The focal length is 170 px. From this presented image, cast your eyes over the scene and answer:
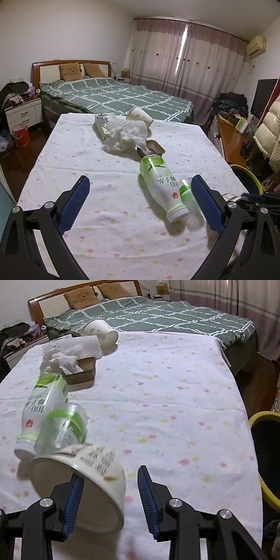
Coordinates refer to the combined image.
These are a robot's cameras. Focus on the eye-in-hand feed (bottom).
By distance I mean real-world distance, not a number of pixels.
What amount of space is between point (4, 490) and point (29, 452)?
0.075 meters

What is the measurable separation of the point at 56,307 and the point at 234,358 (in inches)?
86.34

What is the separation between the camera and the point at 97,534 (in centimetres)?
13.7

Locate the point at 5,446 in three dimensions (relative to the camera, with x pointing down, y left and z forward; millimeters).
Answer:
(42, 219, 214)

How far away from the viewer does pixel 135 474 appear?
0.605ft

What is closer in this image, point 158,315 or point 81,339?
point 81,339

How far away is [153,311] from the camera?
1.566 meters

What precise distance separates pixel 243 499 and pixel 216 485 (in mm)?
40

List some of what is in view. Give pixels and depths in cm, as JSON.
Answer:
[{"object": "white paper bowl", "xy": [97, 499], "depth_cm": 10.9}]

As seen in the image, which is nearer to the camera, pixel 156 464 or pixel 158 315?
pixel 156 464

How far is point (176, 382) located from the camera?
0.990 feet

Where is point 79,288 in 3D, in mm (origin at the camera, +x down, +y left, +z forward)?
(-1903, 757, 1790)

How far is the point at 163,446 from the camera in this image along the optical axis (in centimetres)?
20.9

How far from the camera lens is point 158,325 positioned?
3.804 ft

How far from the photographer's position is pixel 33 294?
4.840 feet

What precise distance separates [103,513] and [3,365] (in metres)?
2.137

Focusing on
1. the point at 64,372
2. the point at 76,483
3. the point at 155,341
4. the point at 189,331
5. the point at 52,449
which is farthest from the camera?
the point at 189,331

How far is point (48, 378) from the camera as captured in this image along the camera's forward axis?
0.795 ft
